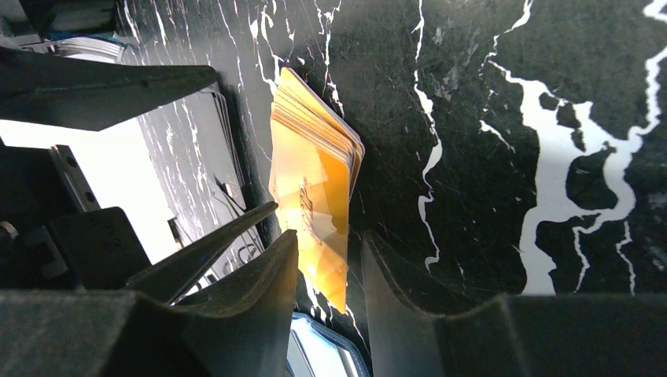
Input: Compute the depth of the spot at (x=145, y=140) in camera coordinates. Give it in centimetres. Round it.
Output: It's roughly 64 cm from the lens.
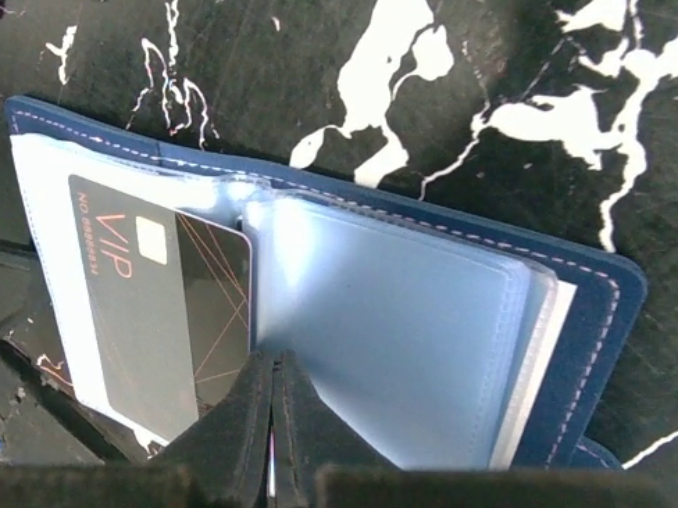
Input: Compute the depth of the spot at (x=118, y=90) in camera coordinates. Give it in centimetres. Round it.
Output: It's roughly 14 cm from the lens.
